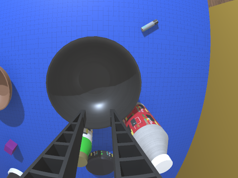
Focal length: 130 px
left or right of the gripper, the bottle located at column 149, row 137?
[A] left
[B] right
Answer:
[B] right
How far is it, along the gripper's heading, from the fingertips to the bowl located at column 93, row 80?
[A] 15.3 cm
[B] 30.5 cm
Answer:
[A] 15.3 cm
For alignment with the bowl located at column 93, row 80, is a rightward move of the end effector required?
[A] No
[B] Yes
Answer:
[A] No
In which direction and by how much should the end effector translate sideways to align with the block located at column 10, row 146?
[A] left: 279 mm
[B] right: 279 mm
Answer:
[A] left: 279 mm
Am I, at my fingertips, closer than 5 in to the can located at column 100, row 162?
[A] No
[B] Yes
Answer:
[A] No
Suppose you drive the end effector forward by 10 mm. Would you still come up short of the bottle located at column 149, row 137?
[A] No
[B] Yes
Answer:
[B] Yes
